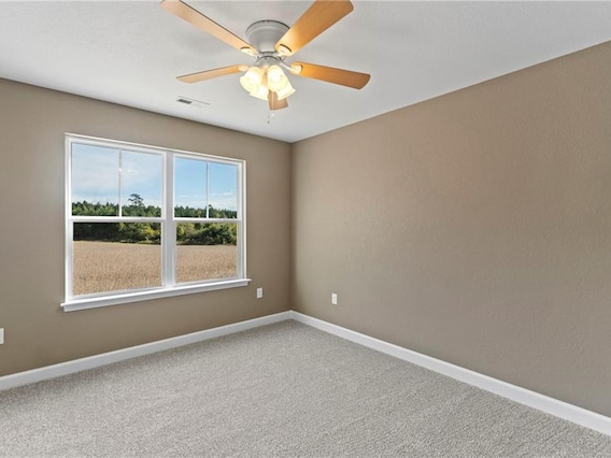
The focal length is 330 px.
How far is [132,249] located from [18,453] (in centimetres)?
180

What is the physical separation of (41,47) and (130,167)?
1.30 m

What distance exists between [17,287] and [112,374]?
1.04m

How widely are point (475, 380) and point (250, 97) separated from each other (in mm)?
3042

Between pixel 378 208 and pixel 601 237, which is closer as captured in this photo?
pixel 601 237

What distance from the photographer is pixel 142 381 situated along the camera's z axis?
266cm

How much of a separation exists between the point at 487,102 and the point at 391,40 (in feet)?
3.52

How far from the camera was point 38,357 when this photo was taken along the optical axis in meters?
2.63

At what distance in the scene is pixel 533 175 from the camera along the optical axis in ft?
7.79

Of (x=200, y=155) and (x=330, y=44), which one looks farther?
(x=200, y=155)

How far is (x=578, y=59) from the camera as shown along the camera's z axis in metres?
2.18

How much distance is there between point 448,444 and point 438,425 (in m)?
0.19

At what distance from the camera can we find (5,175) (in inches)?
98.3

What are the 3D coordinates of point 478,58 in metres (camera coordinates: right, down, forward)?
(1.18, -1.17, 2.27)

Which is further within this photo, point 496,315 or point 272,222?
point 272,222

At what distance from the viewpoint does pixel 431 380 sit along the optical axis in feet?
9.06

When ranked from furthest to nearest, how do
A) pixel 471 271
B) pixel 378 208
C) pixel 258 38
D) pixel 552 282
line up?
pixel 378 208 → pixel 471 271 → pixel 552 282 → pixel 258 38

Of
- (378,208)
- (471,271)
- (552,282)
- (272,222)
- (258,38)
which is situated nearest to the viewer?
(258,38)

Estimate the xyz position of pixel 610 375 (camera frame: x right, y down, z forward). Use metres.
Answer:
(1.88, 0.91, 2.07)

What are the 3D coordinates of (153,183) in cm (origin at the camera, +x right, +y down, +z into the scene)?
(-161, -48, 339)

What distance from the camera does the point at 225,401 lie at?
2377mm

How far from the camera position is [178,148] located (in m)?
3.45

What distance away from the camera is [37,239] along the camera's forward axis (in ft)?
8.66
